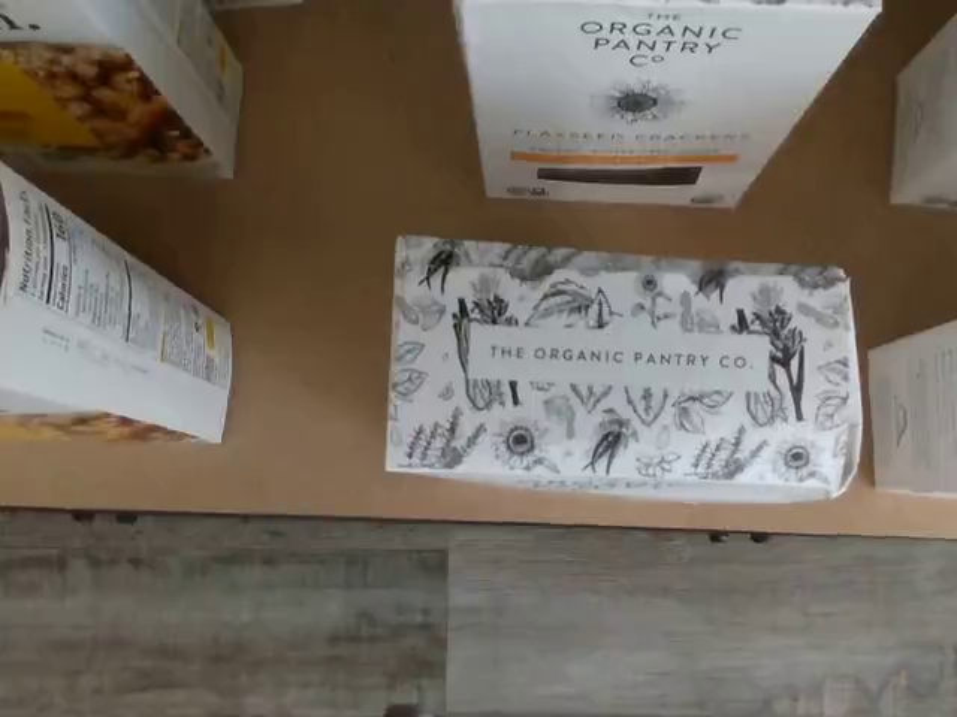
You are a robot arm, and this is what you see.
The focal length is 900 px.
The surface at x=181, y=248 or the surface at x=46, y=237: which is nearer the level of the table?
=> surface at x=181, y=248
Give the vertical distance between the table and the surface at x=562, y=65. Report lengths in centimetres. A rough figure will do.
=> 14
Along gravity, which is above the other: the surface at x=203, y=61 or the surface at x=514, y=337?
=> surface at x=514, y=337
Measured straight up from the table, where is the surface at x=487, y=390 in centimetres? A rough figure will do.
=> 19
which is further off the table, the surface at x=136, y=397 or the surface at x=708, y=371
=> surface at x=708, y=371
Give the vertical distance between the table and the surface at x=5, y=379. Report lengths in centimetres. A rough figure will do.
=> 19
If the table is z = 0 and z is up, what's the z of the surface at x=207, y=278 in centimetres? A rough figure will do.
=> 0
